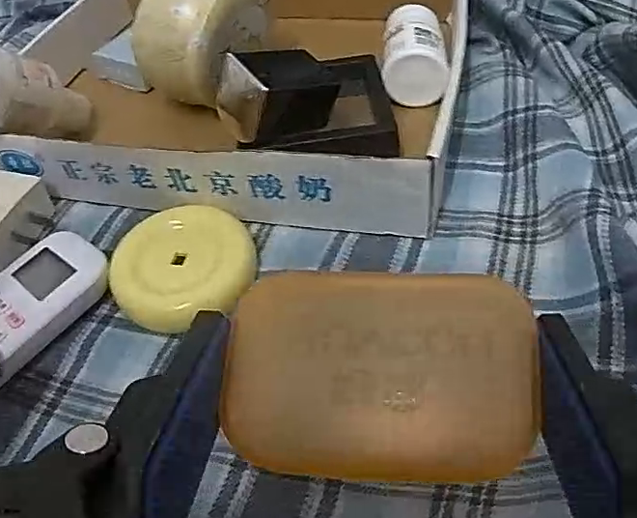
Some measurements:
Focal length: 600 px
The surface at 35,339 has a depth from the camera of 19.7 cm.
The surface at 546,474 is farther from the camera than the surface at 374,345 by 4.2 cm.
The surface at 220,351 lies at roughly 11.1 cm from the camera.
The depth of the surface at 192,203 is 24.3 cm.
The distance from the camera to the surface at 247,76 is 23.1 cm.
